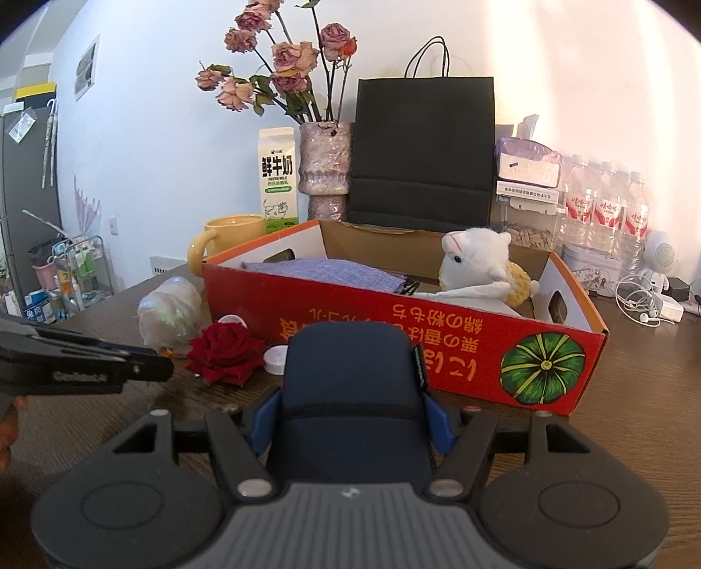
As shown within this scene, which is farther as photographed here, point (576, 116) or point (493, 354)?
point (576, 116)

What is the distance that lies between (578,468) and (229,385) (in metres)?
0.232

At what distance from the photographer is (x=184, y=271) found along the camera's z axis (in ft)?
1.582

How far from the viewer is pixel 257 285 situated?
254 millimetres

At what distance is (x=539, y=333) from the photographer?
180 millimetres

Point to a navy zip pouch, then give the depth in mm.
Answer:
[351,381], 119 mm

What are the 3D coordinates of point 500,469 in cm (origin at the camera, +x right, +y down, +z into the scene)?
(8.4, 8.7, 15.7)

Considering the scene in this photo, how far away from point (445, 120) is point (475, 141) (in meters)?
0.062

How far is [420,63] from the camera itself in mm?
508

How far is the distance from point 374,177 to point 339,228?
0.566ft

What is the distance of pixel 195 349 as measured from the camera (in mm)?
232

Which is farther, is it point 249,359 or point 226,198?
point 226,198

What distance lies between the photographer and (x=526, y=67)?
1.384 feet

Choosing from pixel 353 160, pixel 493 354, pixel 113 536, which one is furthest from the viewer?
pixel 353 160

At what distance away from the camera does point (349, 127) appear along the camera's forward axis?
0.545 metres

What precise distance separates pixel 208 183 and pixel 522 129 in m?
0.869

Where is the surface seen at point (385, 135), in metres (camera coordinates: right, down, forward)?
(0.059, -0.320, 0.514)

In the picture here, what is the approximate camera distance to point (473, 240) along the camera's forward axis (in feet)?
0.866
